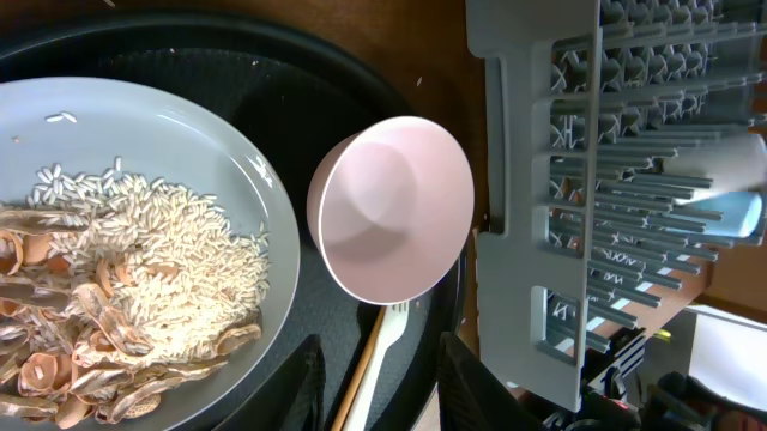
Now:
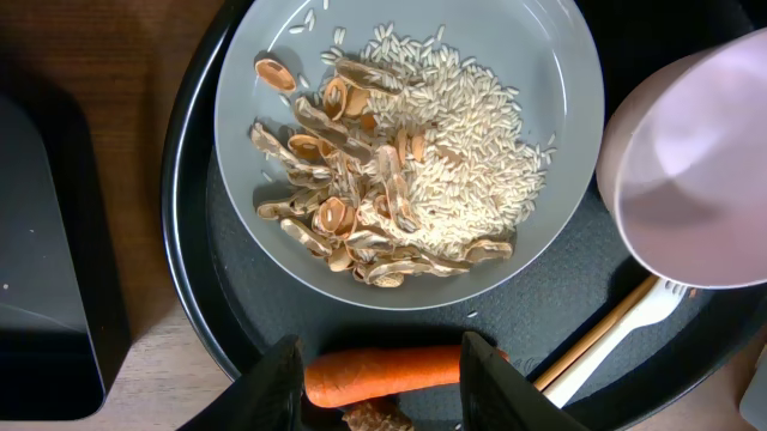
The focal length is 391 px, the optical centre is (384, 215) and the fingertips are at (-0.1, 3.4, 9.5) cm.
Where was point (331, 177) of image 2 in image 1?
[27, 333]
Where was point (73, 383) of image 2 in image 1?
out of view
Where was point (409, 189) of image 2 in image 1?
[129, 315]
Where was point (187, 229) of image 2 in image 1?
out of view
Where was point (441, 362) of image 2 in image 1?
out of view
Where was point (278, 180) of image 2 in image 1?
out of view
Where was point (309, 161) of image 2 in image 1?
out of view
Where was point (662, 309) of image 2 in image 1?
[398, 326]
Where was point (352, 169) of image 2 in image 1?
[52, 316]
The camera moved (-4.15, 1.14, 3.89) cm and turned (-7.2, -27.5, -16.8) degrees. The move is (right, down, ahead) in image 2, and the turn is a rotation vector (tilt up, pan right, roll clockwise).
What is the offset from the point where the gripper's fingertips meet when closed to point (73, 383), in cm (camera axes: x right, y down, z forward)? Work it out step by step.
Match in image 1: out of view, so can't triangulate
Depth ≈ 24.1 cm
Right of the camera ≈ -19.4 cm
Down from the camera ≈ 10.5 cm
Offset = (right, down, depth) − fingertips = (-19.4, 10.5, 24.1) − (-0.1, 3.4, 9.5) = (-19.3, 7.1, 14.6) cm
Would closing now pinch that exact spot? no
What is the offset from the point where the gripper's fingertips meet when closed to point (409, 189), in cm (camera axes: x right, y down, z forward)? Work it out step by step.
Match in image 1: (129, 315)
Lens distortion: small
Without the rotation = (129, 315) rotated by (7.2, 27.5, 16.8) degrees = (338, 213)
Shift in x = 338 − 409 = -71 px
Pixels from centre = 338 − 384 = -46 px
Depth = (focal length × move right − pixels from centre × move ahead) / shift = (391 × (-4.15) − (-46) × 3.89) / (-71) = (-1622.65 − (-178.94)) / (-71) = -1443.71 / (-71) = 20.3 cm
Right of the camera = (x − centre x) × depth / focal length = (409 − 384) × 20.3 / 391 = 1.3 cm
Down from the camera = (y − centre y) × depth / focal length = (189 − 215) × 20.3 / 391 = -1.3 cm
Offset = (right, down, depth) − fingertips = (1.3, -1.3, 20.3) − (-0.1, 3.4, 9.5) = (1.4, -4.7, 10.8) cm
Would closing now pinch that exact spot? no
